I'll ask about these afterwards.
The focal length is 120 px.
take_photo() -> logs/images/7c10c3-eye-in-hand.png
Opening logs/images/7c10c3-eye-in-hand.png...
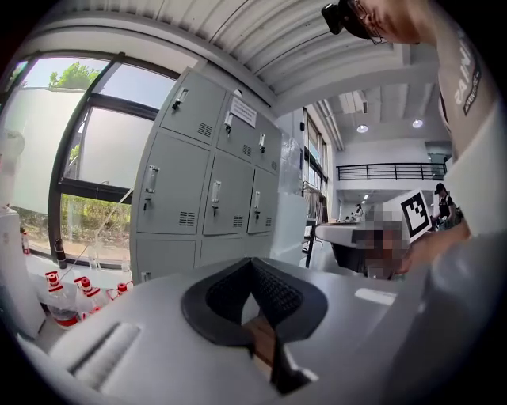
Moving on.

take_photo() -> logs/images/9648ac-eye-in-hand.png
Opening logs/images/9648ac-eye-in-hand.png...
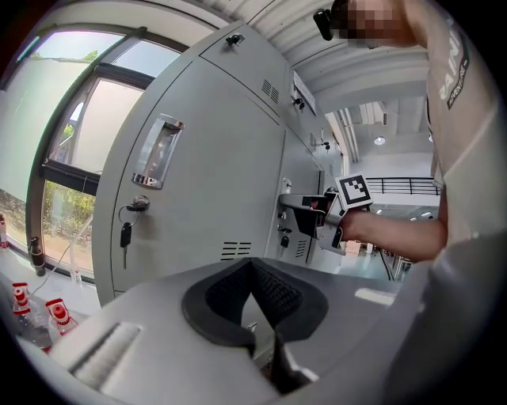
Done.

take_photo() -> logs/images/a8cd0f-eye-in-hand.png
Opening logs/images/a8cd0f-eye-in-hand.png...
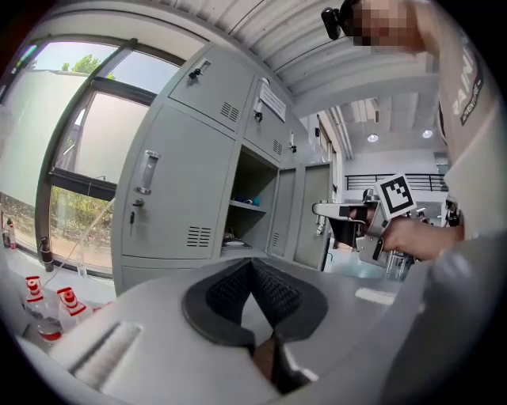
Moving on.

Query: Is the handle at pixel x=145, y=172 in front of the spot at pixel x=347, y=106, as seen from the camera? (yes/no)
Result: yes
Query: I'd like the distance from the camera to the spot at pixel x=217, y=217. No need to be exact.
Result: The spot at pixel x=217, y=217 sits about 0.37 meters away.
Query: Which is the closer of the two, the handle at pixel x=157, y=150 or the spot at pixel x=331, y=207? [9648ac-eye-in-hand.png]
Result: The handle at pixel x=157, y=150, by the look of it.
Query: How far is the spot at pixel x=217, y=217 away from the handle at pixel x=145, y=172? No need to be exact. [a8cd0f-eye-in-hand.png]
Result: The distance is about 0.24 meters.
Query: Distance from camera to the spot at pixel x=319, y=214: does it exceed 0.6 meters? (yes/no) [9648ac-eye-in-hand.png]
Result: no
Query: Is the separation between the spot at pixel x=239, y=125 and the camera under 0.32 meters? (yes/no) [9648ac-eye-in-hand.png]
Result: yes
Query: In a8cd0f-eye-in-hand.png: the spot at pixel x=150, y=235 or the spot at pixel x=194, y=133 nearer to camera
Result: the spot at pixel x=150, y=235
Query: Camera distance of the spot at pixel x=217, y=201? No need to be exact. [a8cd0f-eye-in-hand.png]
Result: Its depth is about 0.37 meters.
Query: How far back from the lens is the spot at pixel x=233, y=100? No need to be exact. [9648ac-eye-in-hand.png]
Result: Roughly 0.20 meters.
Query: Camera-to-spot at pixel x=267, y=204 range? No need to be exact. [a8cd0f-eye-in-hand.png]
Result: It's about 0.61 meters away.
